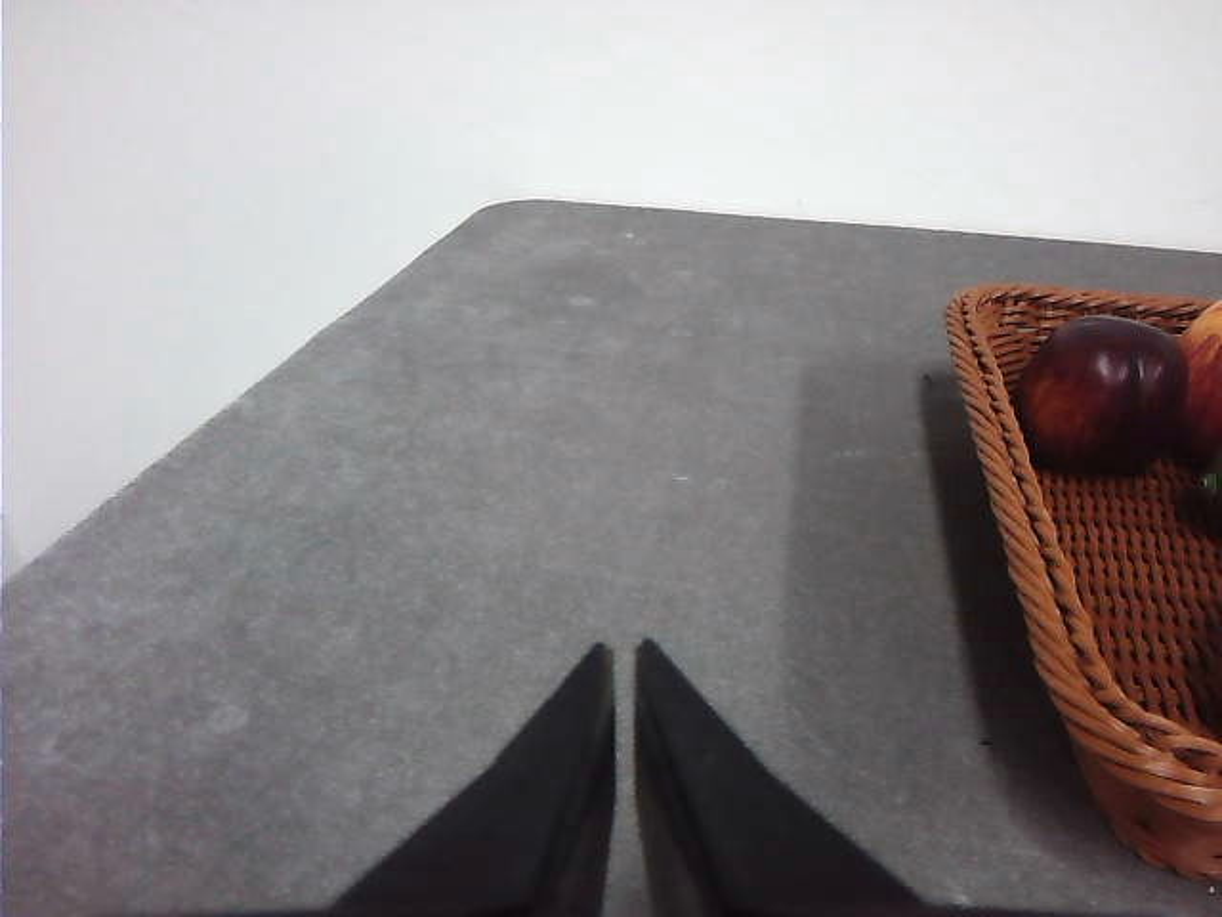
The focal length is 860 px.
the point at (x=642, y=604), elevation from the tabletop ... 0.0cm.
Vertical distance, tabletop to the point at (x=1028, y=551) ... 5.5cm.
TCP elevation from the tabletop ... 11.4cm.
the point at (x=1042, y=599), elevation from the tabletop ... 5.5cm.
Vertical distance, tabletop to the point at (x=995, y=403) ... 5.6cm.
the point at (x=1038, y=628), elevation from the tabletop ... 5.2cm.
